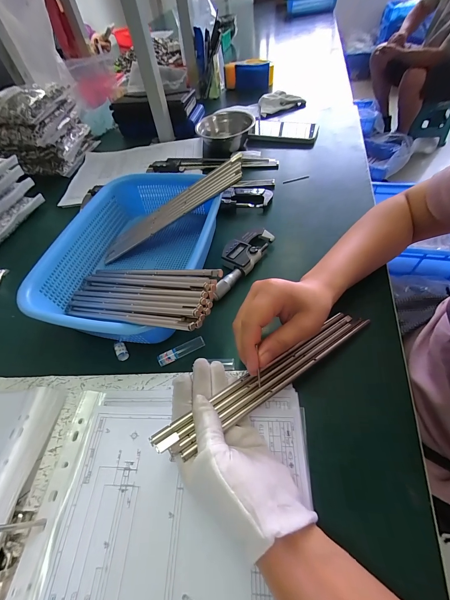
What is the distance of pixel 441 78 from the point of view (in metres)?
1.19

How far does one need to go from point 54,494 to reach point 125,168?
0.60m

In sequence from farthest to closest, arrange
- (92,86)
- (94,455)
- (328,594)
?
(92,86)
(94,455)
(328,594)

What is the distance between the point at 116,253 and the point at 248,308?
27.9 centimetres

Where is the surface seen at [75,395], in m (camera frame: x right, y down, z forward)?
(-0.175, 0.112, 0.301)

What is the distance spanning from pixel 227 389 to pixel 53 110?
66.0 cm

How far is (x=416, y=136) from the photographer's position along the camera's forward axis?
156.6 centimetres

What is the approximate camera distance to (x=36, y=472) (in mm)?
258

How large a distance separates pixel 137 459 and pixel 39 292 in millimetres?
235

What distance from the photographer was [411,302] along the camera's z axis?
402 mm

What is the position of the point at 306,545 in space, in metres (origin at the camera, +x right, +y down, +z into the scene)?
(0.052, 0.158, 0.168)

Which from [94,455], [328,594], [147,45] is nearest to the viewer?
[328,594]

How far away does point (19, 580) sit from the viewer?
0.653 feet

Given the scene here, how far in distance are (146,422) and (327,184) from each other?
0.47 m

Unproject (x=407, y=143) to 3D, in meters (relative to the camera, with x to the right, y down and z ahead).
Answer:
(1.001, -0.858, 1.463)

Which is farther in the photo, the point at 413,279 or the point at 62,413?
the point at 413,279

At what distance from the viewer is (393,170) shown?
139.8 centimetres

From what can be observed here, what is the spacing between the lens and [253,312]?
0.742 feet

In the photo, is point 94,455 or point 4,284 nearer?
point 94,455

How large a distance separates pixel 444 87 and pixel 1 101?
1761mm

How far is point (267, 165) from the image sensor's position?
524mm

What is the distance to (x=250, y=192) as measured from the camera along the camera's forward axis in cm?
47.0
